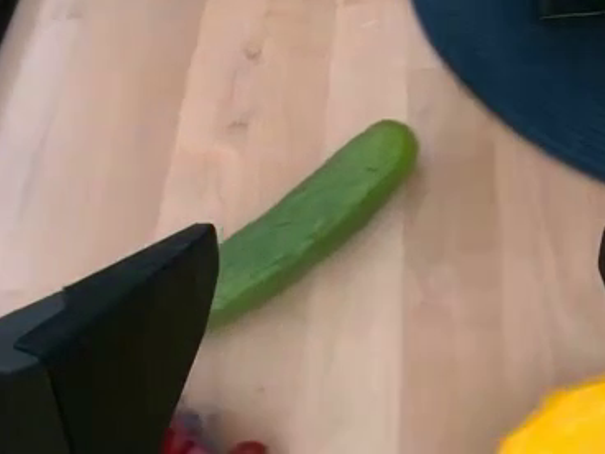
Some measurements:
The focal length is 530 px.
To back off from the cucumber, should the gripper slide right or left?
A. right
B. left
A.

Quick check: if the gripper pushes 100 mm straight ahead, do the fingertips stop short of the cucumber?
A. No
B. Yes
B.

